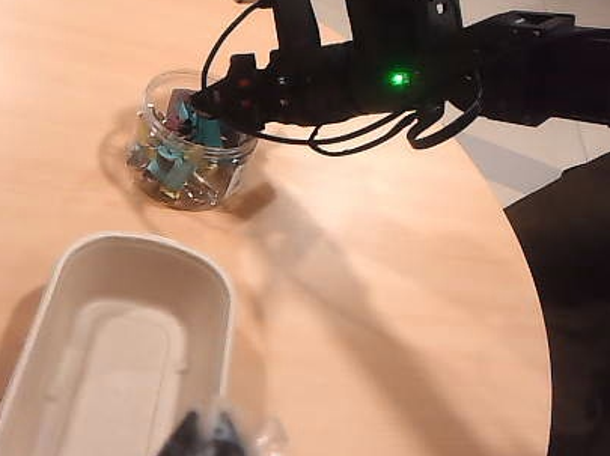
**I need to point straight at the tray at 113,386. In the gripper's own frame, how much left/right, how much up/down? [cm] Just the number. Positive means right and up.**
(-8.8, -24.5)

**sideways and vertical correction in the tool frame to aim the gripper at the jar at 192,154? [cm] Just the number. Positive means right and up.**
(-5.2, -16.5)

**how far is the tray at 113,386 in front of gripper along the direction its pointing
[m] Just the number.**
0.234

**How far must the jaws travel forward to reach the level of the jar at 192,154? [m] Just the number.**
0.385

